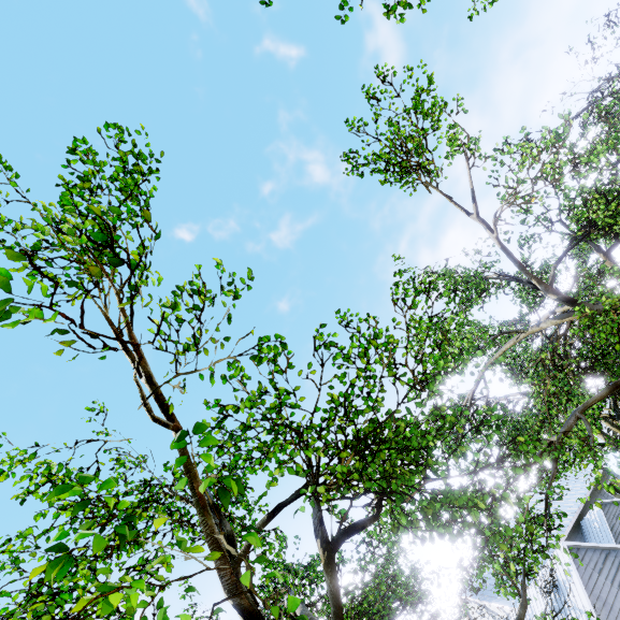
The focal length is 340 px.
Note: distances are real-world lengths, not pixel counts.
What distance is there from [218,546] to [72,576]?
109 inches

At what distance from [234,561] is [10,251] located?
5.83m

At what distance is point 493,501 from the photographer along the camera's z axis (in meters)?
8.99

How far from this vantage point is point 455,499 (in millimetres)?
5349

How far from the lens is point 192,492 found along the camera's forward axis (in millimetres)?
6155

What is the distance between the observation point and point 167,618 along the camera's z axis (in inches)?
128

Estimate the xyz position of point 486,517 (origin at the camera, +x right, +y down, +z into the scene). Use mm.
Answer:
(4546, 5310, 8858)

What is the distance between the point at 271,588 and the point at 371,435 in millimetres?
7182

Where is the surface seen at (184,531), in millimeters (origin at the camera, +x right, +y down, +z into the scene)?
(-3966, 7029, 11288)

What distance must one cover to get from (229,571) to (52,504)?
10.1ft

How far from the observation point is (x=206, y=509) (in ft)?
20.1

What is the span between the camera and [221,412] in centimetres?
598

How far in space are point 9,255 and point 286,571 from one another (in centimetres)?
1246

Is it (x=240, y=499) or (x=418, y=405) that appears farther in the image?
(x=240, y=499)

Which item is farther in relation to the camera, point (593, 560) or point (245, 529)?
point (593, 560)

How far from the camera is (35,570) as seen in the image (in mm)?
1839

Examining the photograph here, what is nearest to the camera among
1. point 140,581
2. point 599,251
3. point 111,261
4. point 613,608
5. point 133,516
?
point 140,581

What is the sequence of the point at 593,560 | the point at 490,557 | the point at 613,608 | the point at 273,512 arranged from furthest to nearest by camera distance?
the point at 593,560 > the point at 613,608 > the point at 490,557 > the point at 273,512

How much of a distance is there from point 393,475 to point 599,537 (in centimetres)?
2775

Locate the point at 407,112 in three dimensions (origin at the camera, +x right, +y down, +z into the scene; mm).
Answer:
(2868, -5757, 9748)

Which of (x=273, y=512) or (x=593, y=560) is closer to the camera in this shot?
(x=273, y=512)

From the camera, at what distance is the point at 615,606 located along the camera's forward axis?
1544 centimetres

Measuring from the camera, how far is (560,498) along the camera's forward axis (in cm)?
910
